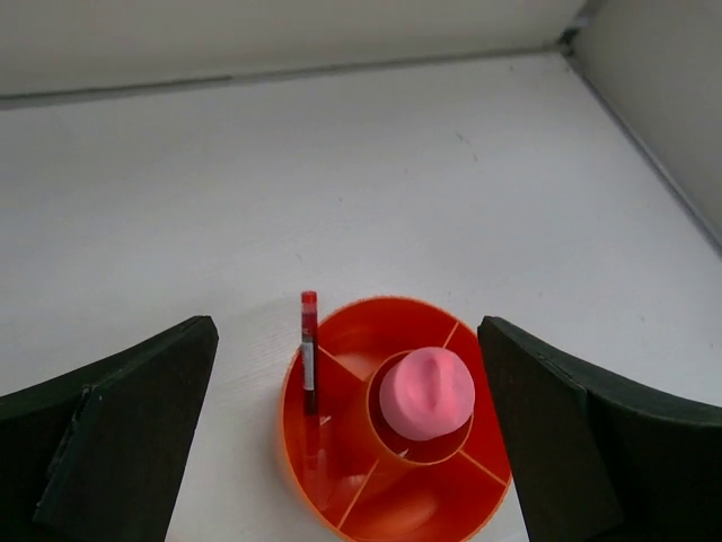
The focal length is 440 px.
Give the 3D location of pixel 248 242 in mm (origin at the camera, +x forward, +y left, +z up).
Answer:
(384, 101, 31)

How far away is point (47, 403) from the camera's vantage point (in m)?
0.077

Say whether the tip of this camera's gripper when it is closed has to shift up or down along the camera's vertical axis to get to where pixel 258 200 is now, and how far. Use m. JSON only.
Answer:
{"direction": "up", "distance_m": 0.087}

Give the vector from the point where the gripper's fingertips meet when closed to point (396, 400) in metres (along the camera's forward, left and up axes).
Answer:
(0.058, -0.021, -0.041)

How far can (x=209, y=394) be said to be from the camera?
32.2 cm

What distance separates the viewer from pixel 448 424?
0.672ft

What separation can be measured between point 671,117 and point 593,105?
11.1 centimetres

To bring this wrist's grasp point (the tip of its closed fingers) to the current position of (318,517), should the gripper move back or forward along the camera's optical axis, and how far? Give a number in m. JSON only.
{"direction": "forward", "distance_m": 0.072}

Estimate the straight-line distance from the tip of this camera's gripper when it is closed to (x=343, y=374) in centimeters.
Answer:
12.4

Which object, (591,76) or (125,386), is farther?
(591,76)

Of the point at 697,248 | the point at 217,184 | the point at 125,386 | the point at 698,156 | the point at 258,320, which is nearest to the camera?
the point at 125,386

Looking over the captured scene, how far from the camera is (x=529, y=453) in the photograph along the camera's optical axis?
4.25 inches

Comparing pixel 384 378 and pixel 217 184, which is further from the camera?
pixel 217 184

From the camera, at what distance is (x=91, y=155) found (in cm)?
38.2

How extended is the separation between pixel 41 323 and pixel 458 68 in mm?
536

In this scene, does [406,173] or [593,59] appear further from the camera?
[593,59]

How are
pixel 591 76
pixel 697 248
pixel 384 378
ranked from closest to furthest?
pixel 384 378 → pixel 697 248 → pixel 591 76

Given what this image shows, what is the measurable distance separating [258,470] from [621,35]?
0.753 meters

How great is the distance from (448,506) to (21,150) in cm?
43.3

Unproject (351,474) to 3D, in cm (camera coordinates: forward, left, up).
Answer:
(28.1, 0.8, -12.6)

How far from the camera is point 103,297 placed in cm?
33.2

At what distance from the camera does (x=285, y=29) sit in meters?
0.456

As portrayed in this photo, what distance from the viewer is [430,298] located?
0.408 meters

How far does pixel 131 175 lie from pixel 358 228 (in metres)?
0.206

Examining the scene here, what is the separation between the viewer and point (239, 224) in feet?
1.279

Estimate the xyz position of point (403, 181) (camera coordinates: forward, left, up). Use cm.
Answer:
(46.2, -4.1, 10.1)
